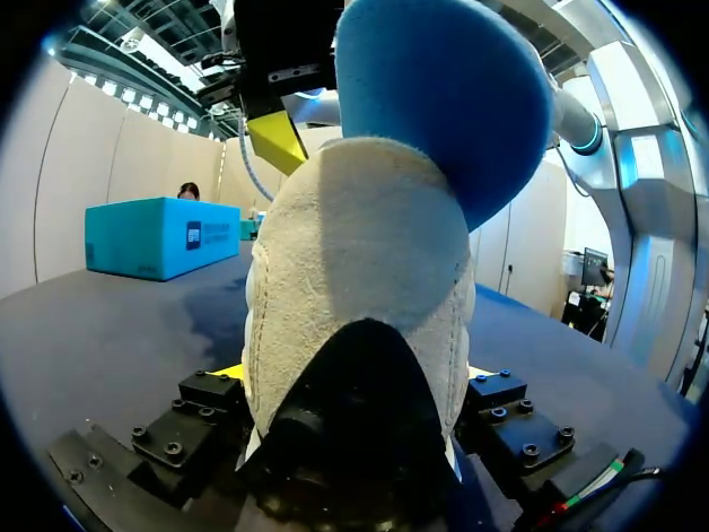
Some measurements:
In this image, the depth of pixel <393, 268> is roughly 6.4 cm.
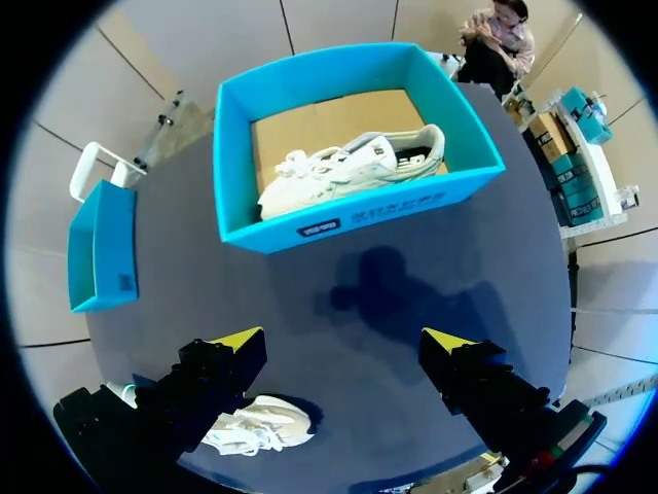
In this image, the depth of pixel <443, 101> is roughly 27.6 cm.
